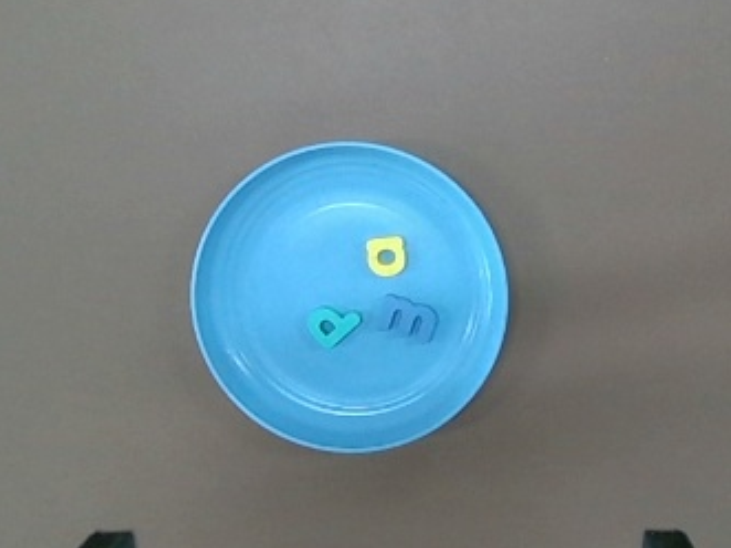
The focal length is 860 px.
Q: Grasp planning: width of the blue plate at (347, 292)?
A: 7.7in
